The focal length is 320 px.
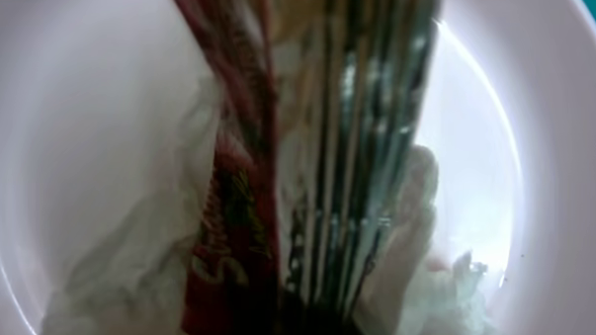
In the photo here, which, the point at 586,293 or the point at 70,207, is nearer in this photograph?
the point at 586,293

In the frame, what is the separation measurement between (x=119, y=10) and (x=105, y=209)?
0.201 feet

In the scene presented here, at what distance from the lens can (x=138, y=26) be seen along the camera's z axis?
89 millimetres

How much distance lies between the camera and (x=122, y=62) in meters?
0.091

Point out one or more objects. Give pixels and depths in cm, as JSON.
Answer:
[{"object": "red-and-white wrapper", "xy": [231, 191], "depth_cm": 9.2}, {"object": "pink plate", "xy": [98, 141], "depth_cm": 9.8}]

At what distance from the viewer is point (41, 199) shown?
0.099 metres

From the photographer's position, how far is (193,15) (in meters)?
0.089

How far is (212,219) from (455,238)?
7.3 cm

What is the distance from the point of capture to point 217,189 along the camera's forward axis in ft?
0.309

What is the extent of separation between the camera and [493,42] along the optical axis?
84 millimetres

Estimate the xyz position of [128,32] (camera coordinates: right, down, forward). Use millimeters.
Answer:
(-47, -37, 88)

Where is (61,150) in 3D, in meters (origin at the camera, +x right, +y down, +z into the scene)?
(-0.071, -0.005, 0.096)

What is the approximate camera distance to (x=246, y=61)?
87 millimetres

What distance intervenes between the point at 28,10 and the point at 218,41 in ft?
0.148

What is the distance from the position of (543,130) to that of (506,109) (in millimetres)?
10

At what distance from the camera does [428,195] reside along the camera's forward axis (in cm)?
9.4
